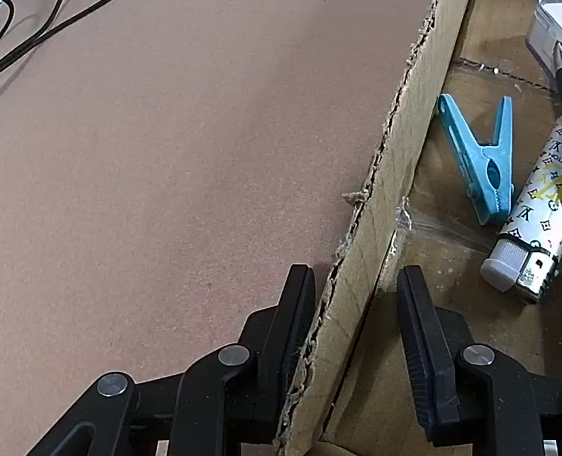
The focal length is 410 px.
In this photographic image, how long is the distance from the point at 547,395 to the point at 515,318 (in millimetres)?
57

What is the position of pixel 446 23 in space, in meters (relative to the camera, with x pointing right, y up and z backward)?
(0.056, 0.071, -0.121)

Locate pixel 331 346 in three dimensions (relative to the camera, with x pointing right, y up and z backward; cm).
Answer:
(1.0, -2.6, -8.8)

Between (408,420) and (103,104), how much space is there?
0.192 meters

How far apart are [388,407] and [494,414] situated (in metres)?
0.060

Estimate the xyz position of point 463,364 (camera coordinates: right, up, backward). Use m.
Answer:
(0.036, -0.030, -0.076)

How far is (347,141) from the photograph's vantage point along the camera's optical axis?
0.522ft

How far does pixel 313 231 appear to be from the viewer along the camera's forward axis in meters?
0.148

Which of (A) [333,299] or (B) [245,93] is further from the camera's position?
(B) [245,93]

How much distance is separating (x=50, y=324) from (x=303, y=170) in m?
0.125

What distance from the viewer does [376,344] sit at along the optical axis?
12.6 centimetres

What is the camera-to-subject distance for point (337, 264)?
3.08 inches

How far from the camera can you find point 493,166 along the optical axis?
0.130m

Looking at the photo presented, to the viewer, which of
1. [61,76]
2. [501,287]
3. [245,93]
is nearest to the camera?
[501,287]

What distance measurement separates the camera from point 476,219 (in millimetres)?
134

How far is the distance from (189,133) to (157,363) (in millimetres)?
96

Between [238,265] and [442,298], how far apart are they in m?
0.072

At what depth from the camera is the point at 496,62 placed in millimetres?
156

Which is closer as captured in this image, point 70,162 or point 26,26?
point 70,162

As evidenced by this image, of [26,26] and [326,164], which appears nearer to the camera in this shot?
[326,164]

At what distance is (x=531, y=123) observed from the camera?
0.475 feet

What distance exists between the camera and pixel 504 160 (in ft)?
0.422

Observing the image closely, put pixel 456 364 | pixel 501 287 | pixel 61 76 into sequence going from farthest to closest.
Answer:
pixel 61 76, pixel 501 287, pixel 456 364
